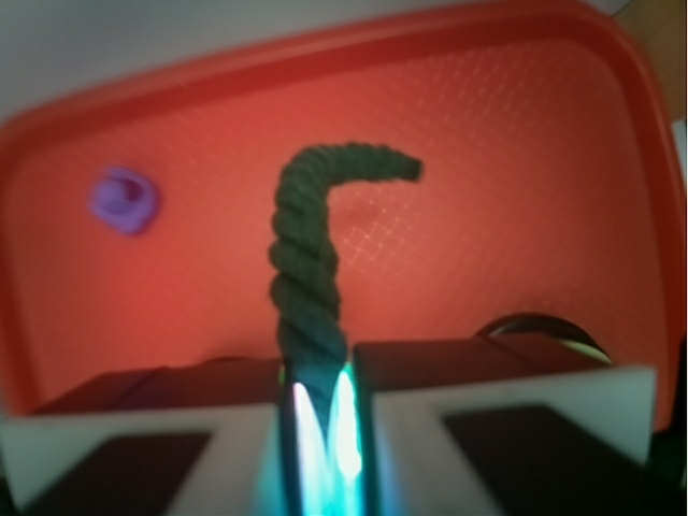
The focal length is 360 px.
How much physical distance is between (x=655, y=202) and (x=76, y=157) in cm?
33.8

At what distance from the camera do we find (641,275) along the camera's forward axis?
192 millimetres

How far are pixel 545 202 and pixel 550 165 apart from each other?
0.021 meters

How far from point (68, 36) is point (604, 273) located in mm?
344

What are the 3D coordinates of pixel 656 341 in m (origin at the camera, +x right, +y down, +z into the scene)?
(0.197, 0.047, 0.193)

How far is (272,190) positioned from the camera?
0.195 meters

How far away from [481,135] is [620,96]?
92mm

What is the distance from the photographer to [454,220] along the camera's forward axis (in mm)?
194

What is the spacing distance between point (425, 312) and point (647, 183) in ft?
0.499

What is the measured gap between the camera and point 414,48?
18.7cm

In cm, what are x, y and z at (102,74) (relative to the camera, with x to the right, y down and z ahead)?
(-12.5, -10.5, 18.7)

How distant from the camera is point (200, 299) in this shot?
7.80 inches

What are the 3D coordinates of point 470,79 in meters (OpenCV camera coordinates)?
(0.080, -0.102, 0.191)

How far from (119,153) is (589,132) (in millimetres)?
269

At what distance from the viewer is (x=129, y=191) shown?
0.183 metres

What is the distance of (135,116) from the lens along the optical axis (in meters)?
0.194

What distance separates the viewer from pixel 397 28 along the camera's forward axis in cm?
18.0

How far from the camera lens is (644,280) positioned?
0.192 metres
